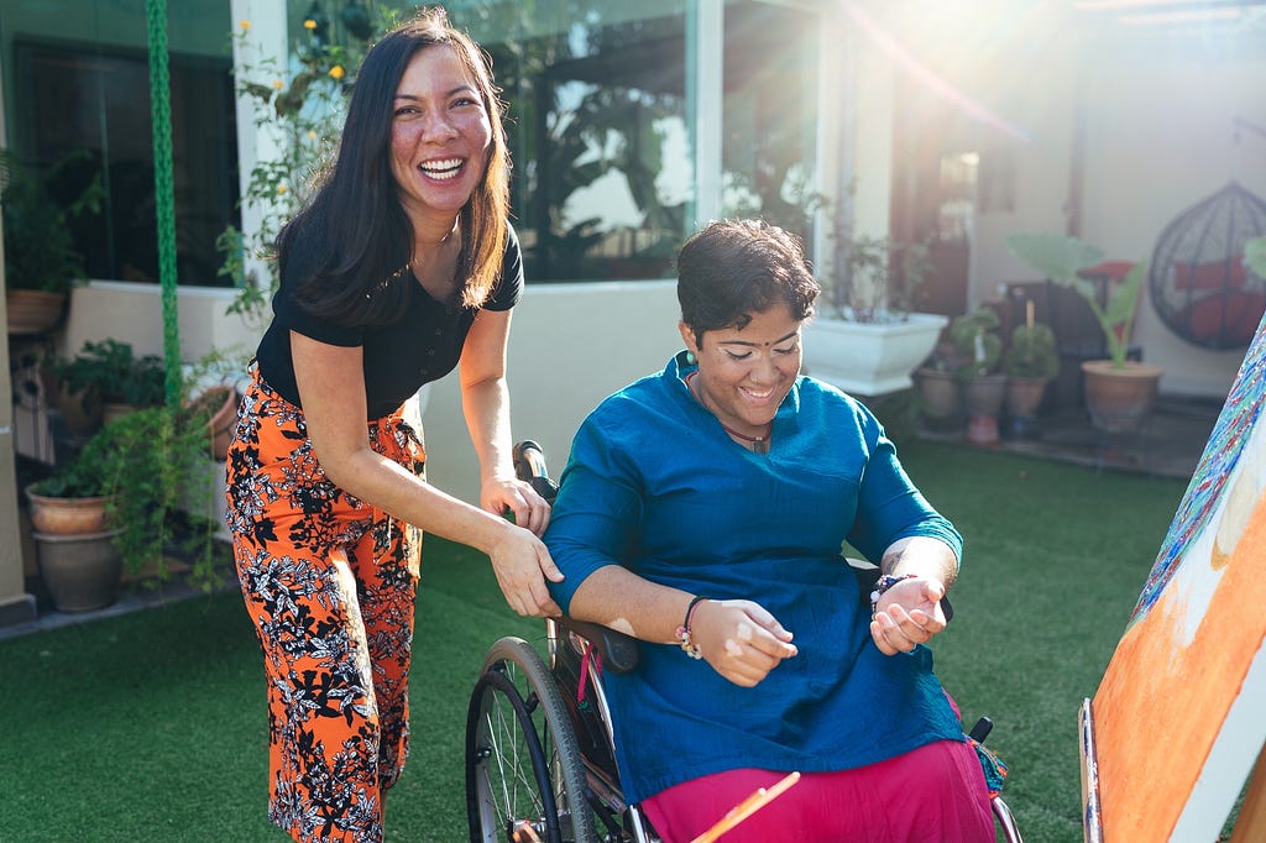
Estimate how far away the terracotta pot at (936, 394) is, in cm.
684.4
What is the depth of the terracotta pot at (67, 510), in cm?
380.5
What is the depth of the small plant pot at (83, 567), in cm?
385.5
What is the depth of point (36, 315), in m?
5.352
